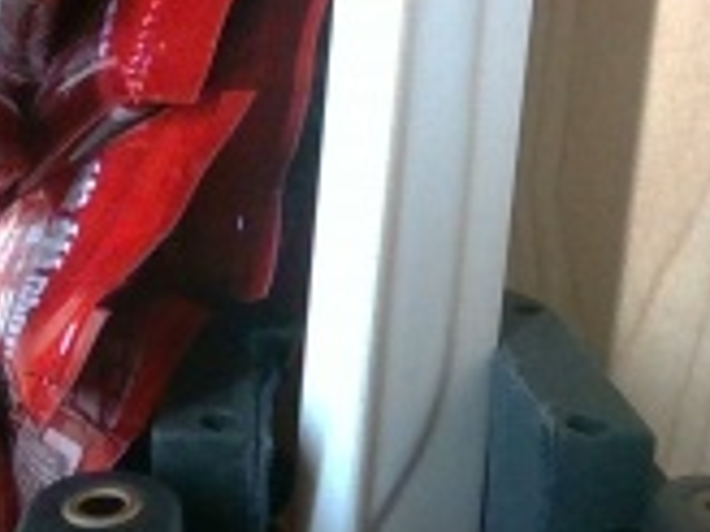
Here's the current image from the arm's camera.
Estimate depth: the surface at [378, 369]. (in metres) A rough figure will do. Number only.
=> 0.08
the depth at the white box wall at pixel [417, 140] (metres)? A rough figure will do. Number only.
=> 0.08
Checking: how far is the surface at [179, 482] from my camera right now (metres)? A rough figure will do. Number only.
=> 0.08
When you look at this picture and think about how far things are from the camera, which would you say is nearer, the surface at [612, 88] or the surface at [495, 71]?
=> surface at [495, 71]
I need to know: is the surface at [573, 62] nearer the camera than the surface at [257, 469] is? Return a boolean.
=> False
